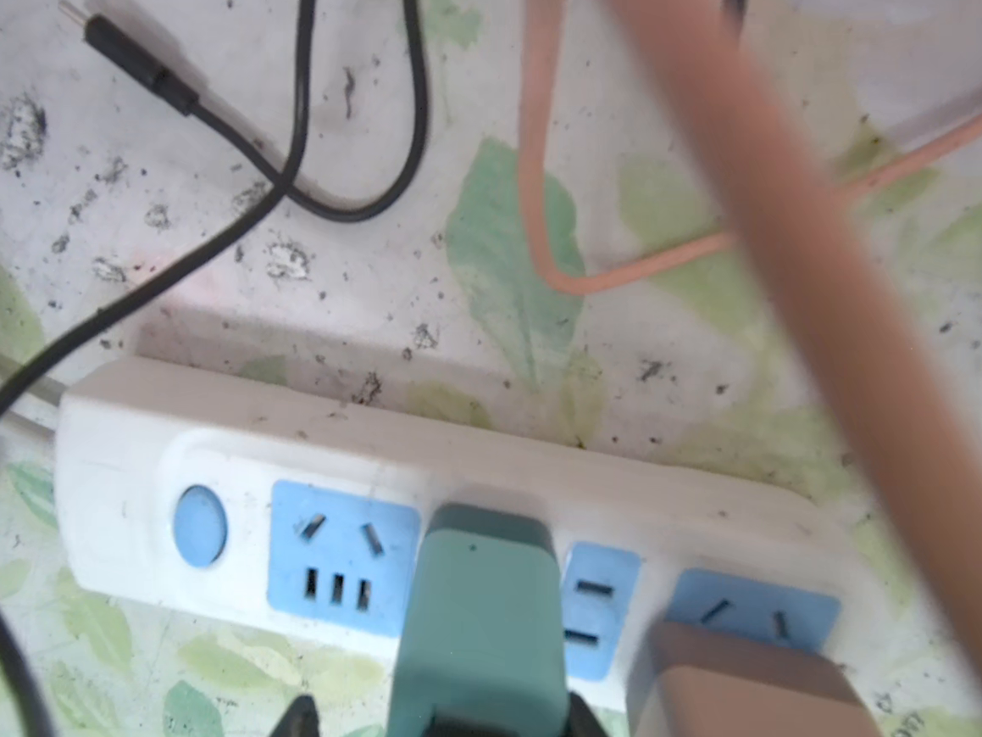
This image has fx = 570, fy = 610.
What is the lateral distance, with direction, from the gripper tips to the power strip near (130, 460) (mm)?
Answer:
left: 67 millimetres
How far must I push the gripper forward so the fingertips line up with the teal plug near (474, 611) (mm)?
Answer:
9 millimetres
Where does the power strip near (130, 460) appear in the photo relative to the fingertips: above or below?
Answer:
above
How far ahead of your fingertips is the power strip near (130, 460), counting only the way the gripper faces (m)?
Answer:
0.048 metres
